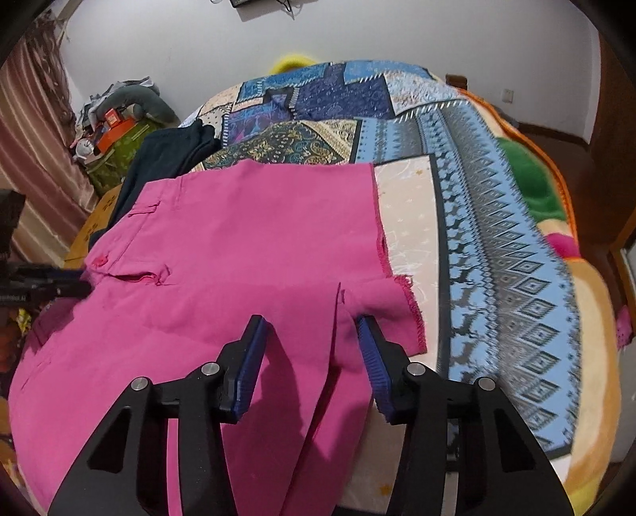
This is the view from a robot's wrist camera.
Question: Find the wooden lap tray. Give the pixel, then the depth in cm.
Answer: I can't spot any wooden lap tray.

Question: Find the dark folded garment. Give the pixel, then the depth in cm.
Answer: (171, 155), 38.0 cm

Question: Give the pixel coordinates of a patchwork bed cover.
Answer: (497, 238)

